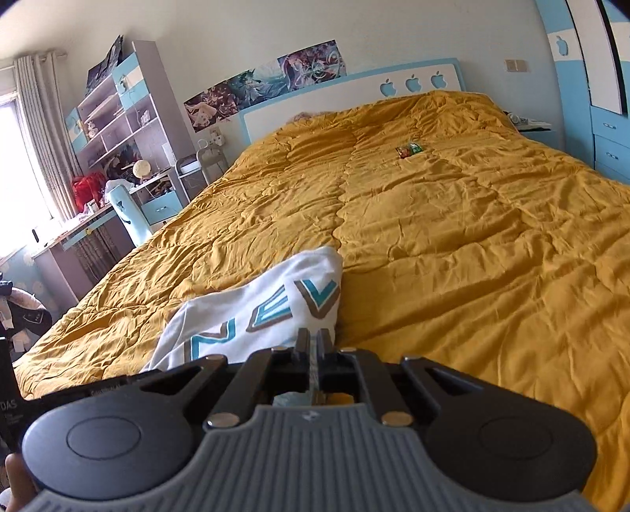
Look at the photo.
Question: If you measured from the camera, how much farther would the spot at (x=139, y=167) be than the spot at (x=339, y=242), in metres? Round it. Answer in a sentence.
Answer: In this image, the spot at (x=139, y=167) is behind the spot at (x=339, y=242) by roughly 1.2 m.

Question: If you measured from the camera, how much farther would the spot at (x=320, y=216) be than the spot at (x=379, y=477), in metres? Round it. Answer in a sentence.
Answer: In this image, the spot at (x=320, y=216) is behind the spot at (x=379, y=477) by roughly 0.6 m.

Question: If you measured from the camera, how much farther would the spot at (x=82, y=187) be than the spot at (x=498, y=43), in metres? Round it. Answer in a sentence.
Answer: In this image, the spot at (x=82, y=187) is behind the spot at (x=498, y=43) by roughly 0.7 m.

Question: Checking: how far is the spot at (x=87, y=260) from my camera right now, in metres? Round it. Answer in a sentence.
Answer: The estimated depth of the spot at (x=87, y=260) from the camera is 2.0 m.

Question: Measure the spot at (x=498, y=43) to the spot at (x=339, y=242), straight line. Report lengths in metres. Round it. Answer in a sentence.
Answer: The distance from the spot at (x=498, y=43) to the spot at (x=339, y=242) is 2.0 m.

